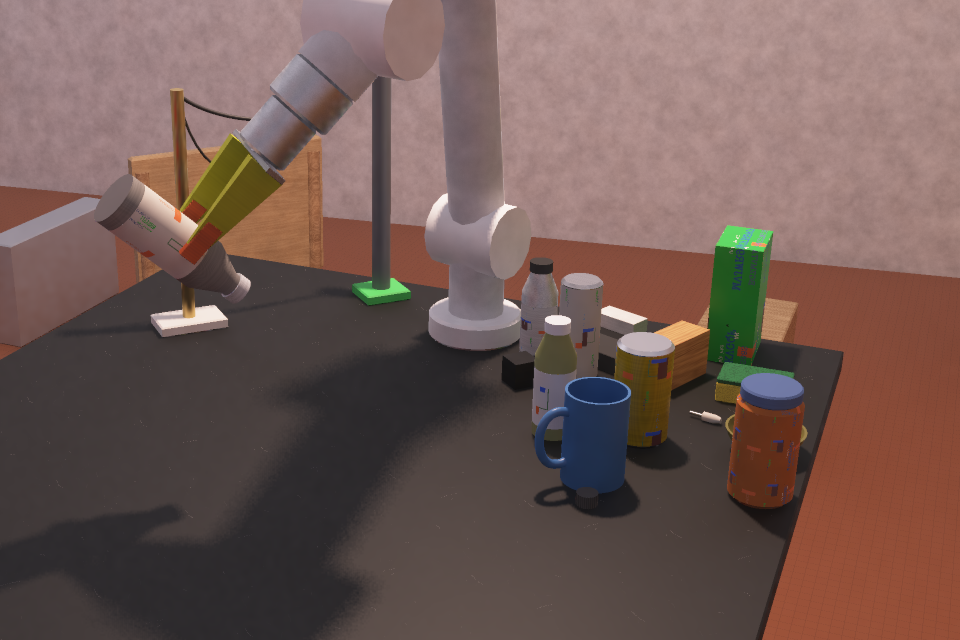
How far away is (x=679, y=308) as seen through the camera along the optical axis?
14.294ft

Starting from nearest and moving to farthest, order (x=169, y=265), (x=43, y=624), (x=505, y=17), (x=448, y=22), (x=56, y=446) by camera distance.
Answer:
1. (x=43, y=624)
2. (x=169, y=265)
3. (x=56, y=446)
4. (x=448, y=22)
5. (x=505, y=17)

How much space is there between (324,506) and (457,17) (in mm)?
620

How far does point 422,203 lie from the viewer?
5042 millimetres

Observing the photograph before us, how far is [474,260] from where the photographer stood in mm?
1764

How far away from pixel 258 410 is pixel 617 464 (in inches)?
17.69

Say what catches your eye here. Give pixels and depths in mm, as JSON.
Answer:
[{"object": "mug", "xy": [590, 434], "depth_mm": 1427}, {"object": "box", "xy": [738, 294], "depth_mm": 1750}]

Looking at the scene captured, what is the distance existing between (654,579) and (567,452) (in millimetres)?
202

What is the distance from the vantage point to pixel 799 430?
1.41m

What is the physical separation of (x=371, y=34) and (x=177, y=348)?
0.66 meters

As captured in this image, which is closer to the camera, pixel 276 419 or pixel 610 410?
pixel 610 410

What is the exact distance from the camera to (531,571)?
4.281 ft

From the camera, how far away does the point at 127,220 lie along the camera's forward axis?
1.30m

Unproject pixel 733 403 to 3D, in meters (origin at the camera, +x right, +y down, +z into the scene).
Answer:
(0.315, 0.104, 1.672)

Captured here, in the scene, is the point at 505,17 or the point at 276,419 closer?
the point at 276,419

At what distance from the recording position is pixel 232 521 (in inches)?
54.14

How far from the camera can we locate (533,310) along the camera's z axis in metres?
1.74

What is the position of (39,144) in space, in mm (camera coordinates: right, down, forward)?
(-1735, -691, 5297)
